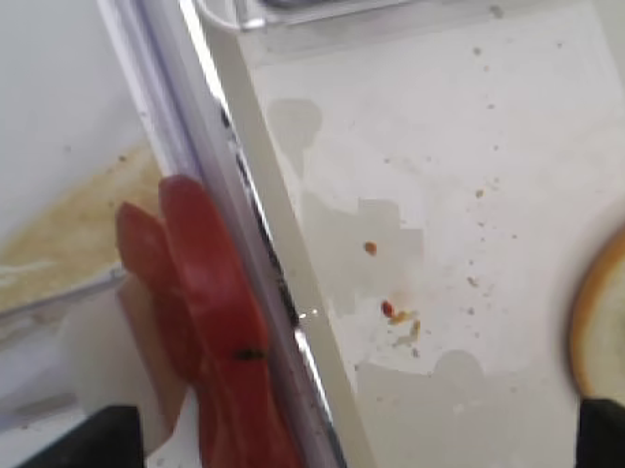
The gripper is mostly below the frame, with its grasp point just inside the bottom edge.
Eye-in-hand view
How should the TCP move, along its own three axes, to reach the thin bright-red tomato slice @ x=228, y=321? (Unit: inches) Answer in JSON. Use signs: + is right and up and forward.
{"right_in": -1.2, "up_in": 0.3, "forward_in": 1.6}
How far is the red tomato slice @ x=141, y=235 in front of your fingers, counting only the direction they point? (Unit: inches) Answer in JSON.
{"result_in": 2.3}
To grab the red tomato slice @ x=141, y=235, do I steer left or right? Answer in JSON.
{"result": "left"}
Vertically, in the gripper's view, how far is the red tomato slice @ x=141, y=235 from the jaws' center line? (Unit: inches) Answer in JSON. Use signs: + is up.
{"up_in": 0.9}
